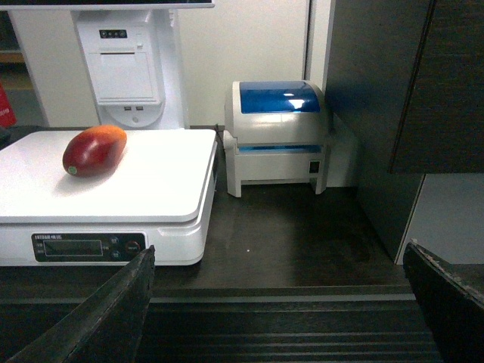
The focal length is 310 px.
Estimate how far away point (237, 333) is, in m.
0.402
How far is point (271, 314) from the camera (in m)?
0.389
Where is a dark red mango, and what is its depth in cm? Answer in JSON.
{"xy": [93, 153], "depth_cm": 38.8}
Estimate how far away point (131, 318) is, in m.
0.083
